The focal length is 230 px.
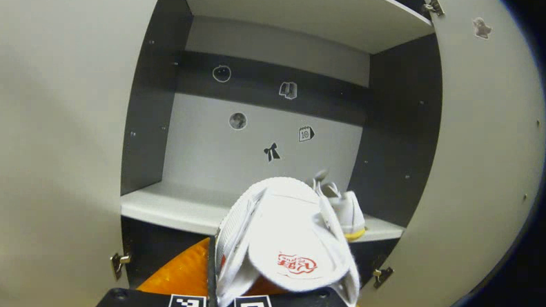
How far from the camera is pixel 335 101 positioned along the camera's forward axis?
0.557 m

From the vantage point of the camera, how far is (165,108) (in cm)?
41.0

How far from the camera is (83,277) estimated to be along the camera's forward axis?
0.432ft

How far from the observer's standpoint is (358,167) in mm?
553

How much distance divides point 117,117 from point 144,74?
0.306 ft

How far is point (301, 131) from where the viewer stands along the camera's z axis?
0.552 m

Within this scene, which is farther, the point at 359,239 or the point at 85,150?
the point at 359,239

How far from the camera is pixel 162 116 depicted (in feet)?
1.313

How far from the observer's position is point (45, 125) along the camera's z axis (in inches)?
3.49

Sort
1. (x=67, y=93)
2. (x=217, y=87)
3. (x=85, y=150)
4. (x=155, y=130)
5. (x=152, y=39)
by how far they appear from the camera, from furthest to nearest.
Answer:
(x=217, y=87), (x=155, y=130), (x=152, y=39), (x=85, y=150), (x=67, y=93)

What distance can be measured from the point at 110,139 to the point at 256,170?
1.285 feet

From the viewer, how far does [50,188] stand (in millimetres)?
99

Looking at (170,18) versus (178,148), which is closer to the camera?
(170,18)

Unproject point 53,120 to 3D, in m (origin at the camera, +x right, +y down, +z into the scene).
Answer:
(-0.153, -0.025, 0.096)

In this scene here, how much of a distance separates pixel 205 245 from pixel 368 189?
45.7 centimetres

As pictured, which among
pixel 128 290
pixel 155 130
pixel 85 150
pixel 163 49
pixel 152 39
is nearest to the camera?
pixel 128 290

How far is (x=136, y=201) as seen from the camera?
26.0 cm

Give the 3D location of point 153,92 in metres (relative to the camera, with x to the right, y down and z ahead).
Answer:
(-0.192, -0.113, 0.310)

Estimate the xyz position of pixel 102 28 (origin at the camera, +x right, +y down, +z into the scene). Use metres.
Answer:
(-0.142, -0.126, 0.119)

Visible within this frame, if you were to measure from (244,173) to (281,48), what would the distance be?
0.374 m

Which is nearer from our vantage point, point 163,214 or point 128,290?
point 128,290

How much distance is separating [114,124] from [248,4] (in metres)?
0.418

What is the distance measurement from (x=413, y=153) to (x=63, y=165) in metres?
0.507
